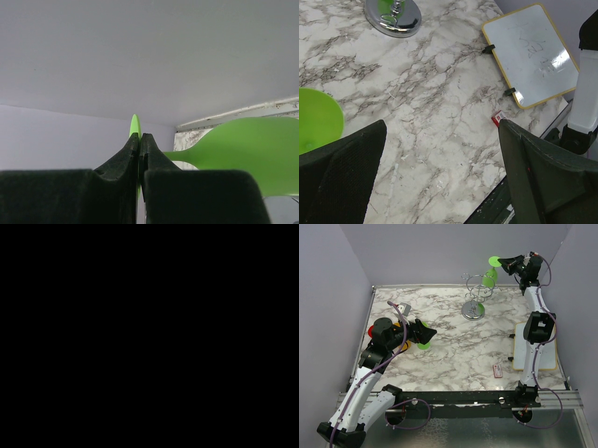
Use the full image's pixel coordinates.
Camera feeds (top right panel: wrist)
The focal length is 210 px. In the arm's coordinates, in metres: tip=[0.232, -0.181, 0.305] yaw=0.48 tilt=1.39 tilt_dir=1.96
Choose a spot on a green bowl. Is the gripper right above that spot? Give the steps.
Green bowl: pixel (306, 122)
Where the gripper would land: (373, 177)
Error right in the picture: about -0.113 m
Error up in the picture: about 0.052 m
Picture right, in the arm's axes = (cos(yaw), sin(yaw)) = (cos(0.48), sin(0.48)) = (0.887, 0.462)
Picture up, in the arm's axes = (-sin(yaw), cos(yaw)) = (-0.462, 0.887)
Move = error right * picture right + error up * picture up = -0.113 * (0.887, 0.462) + 0.052 * (-0.462, 0.887) = (-0.124, -0.006) m
Goal = tip + move = (0.232, -0.181) + (-0.124, -0.006) = (0.108, -0.187) m
Length of the move = sqrt((-0.124)^2 + (-0.006)^2) = 0.124 m
Lined up (within 0.02 m)? 0.124 >= 0.02, so no
